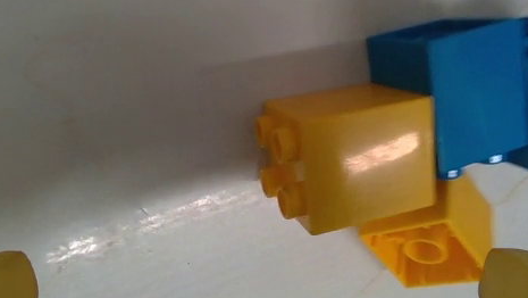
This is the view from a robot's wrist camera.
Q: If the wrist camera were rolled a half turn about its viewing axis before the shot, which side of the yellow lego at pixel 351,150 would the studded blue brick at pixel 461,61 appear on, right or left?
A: Left
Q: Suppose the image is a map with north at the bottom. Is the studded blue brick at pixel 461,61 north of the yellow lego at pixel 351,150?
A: No
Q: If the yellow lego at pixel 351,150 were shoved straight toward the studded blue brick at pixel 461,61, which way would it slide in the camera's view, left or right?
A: Right
